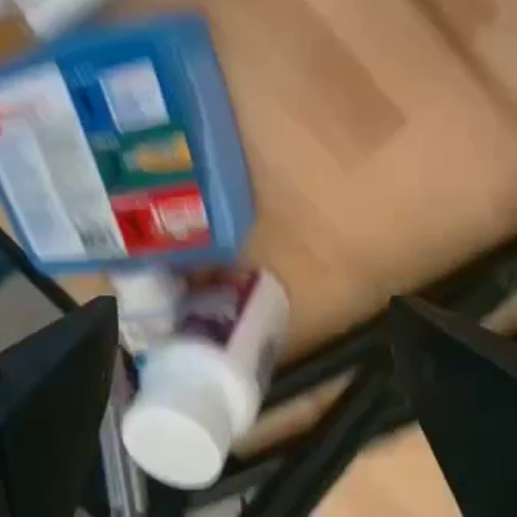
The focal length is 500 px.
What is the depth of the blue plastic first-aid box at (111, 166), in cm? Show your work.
Real size ~ 13.4 cm
Opposite edges: (77, 32), (136, 265)
Apparent size = sqrt((136 - 77)**2 + (265 - 32)**2) = 240 px
Distance = focal length * real size / apparent size = 500 * 13.4 / 240 = 27.9 cm
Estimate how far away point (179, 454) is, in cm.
23.6
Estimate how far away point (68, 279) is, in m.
0.39
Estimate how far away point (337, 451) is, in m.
0.25
